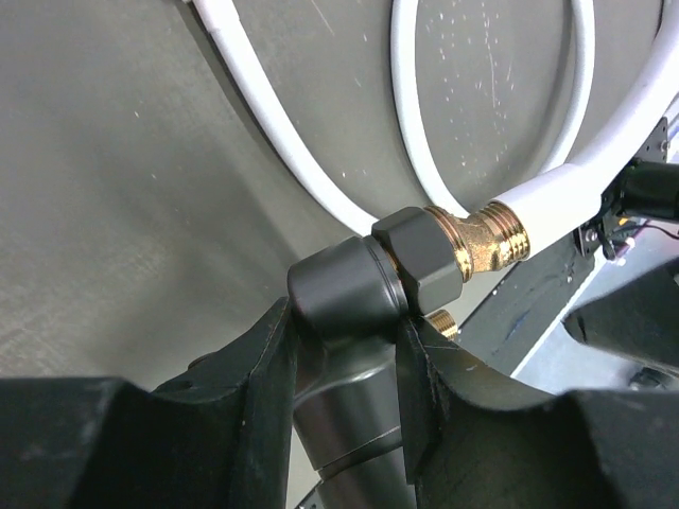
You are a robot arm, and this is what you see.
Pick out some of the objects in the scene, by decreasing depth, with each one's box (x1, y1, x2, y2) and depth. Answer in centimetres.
1. white hose: [391, 0, 595, 217]; 24.1 cm
2. white hose: [194, 0, 377, 235]; 17.6 cm
3. white hose: [495, 1, 679, 257]; 12.7 cm

